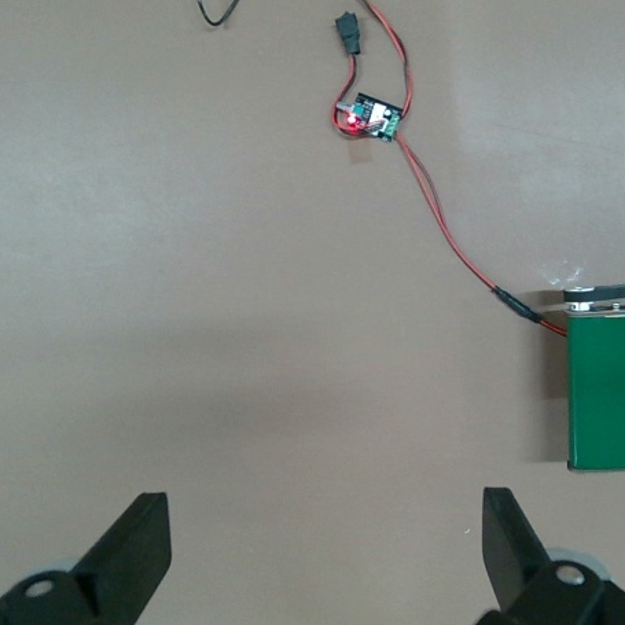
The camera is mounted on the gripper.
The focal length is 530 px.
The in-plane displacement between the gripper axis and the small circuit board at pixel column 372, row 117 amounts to 2 cm right and 21 cm up.
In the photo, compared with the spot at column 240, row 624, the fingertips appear higher.
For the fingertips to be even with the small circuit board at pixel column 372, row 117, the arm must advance 39 cm.
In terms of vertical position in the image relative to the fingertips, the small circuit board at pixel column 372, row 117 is further up.
